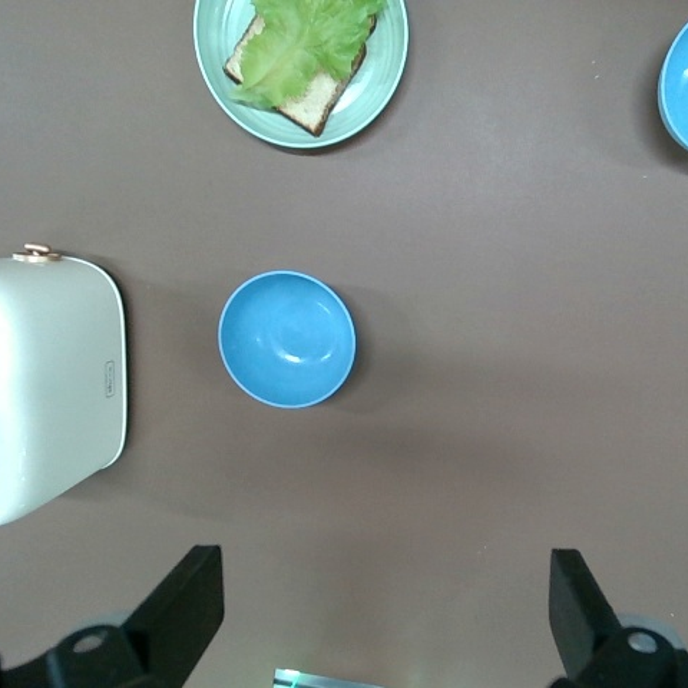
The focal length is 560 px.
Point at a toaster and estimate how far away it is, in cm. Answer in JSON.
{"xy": [42, 311], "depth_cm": 46.9}
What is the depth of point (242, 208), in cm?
56.5
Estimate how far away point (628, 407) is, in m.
0.59
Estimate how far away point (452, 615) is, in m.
0.65
